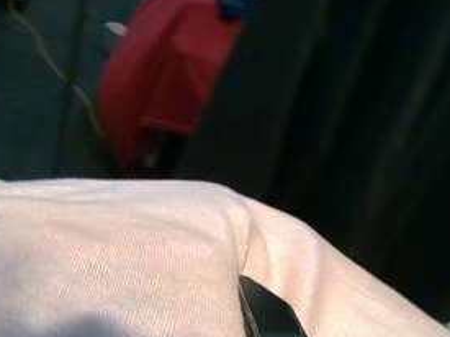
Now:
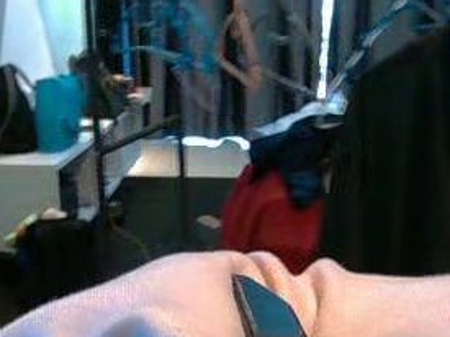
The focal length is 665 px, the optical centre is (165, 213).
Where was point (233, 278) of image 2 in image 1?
on the gripper
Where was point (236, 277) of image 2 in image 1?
on the gripper
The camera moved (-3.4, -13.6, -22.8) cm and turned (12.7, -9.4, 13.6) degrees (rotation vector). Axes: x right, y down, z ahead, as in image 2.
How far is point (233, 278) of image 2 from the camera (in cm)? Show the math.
In image 1: it moves with the camera, so can't triangulate
Estimated depth ~ 9.6 cm
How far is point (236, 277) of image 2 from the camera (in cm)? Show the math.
In image 1: it moves with the camera, so can't triangulate
Estimated depth ~ 9.5 cm
